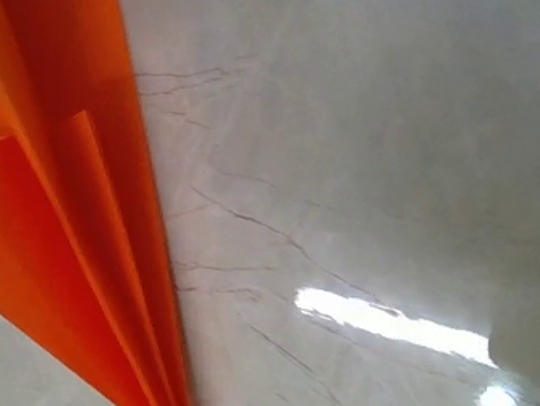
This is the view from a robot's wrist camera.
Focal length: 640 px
How far is the spot at pixel (435, 217) from me, looking through this camera?
1: 23 centimeters 2: 5 centimeters 3: 48 centimeters 4: 11 centimeters
Answer: 4
how about the marble-patterned table at (440, 84), is it farther than 20 centimeters from the camera
1: Yes 2: No
Answer: 2
Taking 28 centimeters as the threshold, is the spot at pixel (206, 21) beyond it from the camera?
1: No 2: Yes
Answer: 1
Is the spot at pixel (29, 364) farther from the camera than the spot at pixel (474, 191), or is it the other way around?
1: the spot at pixel (29, 364) 2: the spot at pixel (474, 191)
Answer: 1
How far does the camera sit from the spot at pixel (288, 16)?
1: 7 centimeters 2: 12 centimeters 3: 35 centimeters 4: 21 centimeters
Answer: 2
I need to know: is the spot at pixel (356, 220) over 5 centimeters from the camera?
1: Yes 2: No
Answer: 1
